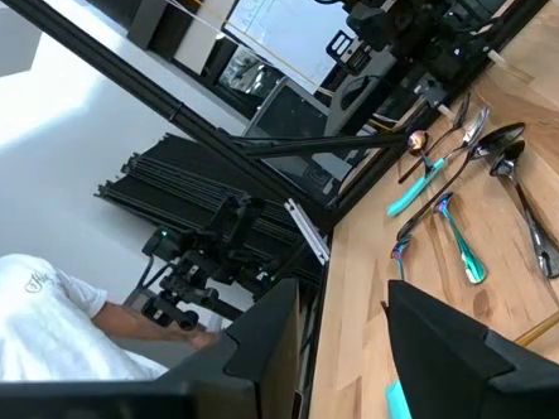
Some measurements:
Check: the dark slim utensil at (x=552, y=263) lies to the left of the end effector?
No

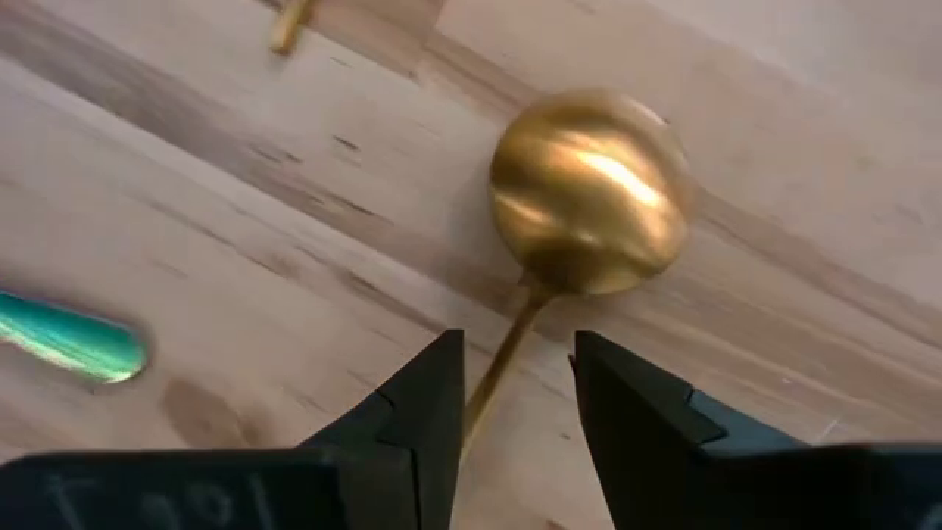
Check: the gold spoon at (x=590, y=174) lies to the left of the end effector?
No

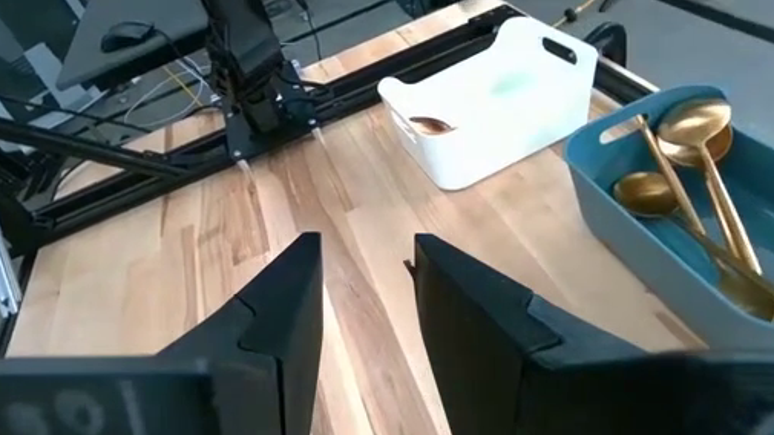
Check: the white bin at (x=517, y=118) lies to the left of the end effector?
No

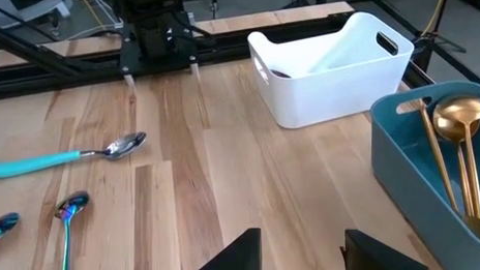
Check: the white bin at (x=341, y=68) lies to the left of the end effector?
No

